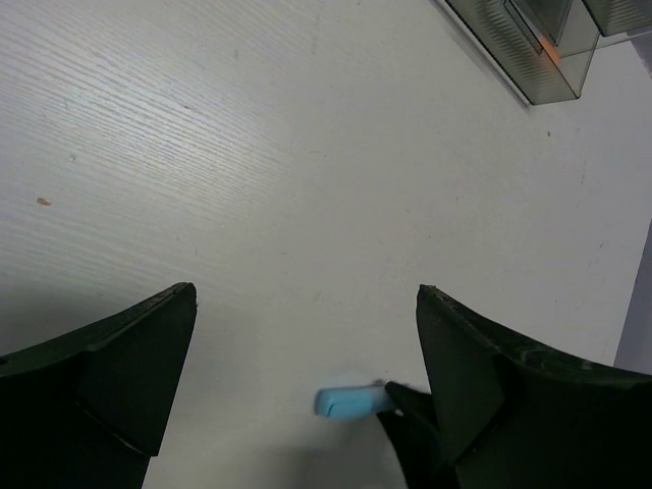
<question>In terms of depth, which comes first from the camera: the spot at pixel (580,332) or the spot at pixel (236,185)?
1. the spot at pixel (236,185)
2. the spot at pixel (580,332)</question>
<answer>1</answer>
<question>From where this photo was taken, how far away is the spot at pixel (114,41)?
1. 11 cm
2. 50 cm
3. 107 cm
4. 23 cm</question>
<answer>4</answer>
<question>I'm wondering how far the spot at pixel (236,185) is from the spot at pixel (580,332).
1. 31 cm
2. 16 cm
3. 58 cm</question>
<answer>3</answer>
